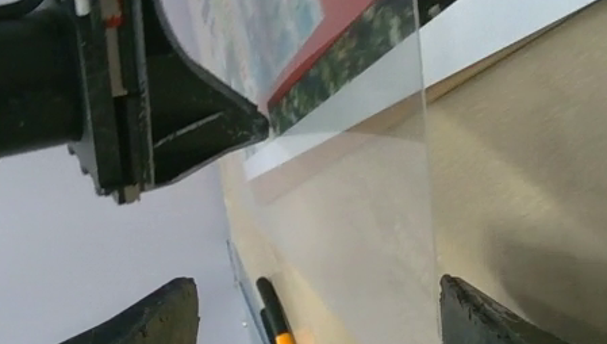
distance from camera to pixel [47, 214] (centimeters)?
61.9 cm.
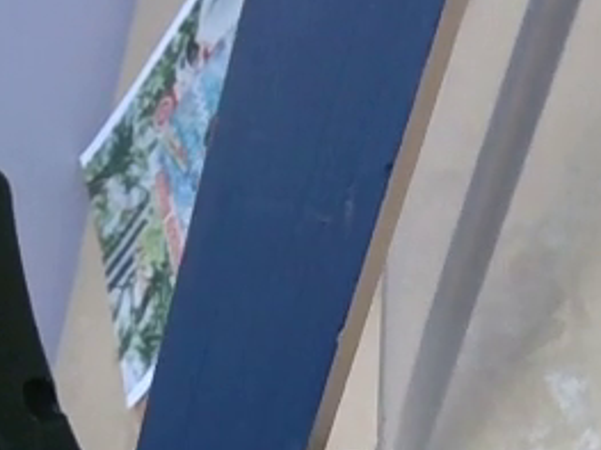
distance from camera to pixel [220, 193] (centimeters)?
10.9 cm.
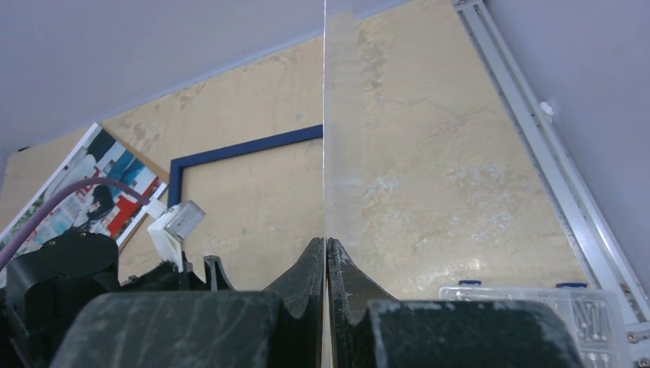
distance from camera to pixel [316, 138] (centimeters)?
60.7 cm.
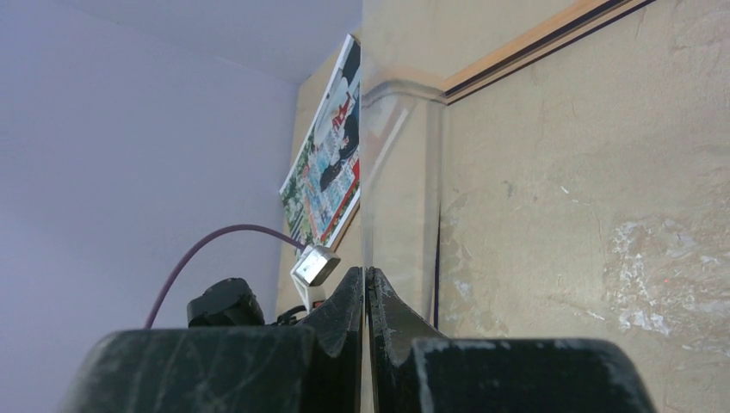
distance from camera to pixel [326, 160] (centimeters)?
70.5 cm.
